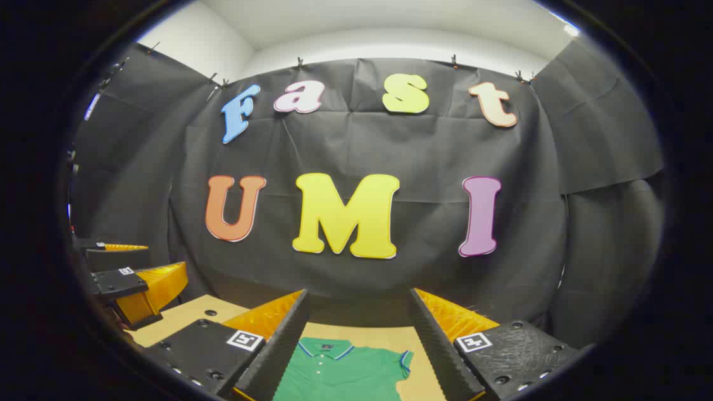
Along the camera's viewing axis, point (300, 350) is 441 millimetres out.
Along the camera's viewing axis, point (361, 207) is 654 millimetres out.
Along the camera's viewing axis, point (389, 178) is 667 millimetres out.
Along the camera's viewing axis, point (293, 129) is 765 millimetres out.
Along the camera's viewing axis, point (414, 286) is 593 millimetres out.
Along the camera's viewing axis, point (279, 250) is 649 millimetres out.
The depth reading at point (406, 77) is 790 millimetres.
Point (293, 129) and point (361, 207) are 470 millimetres apart.
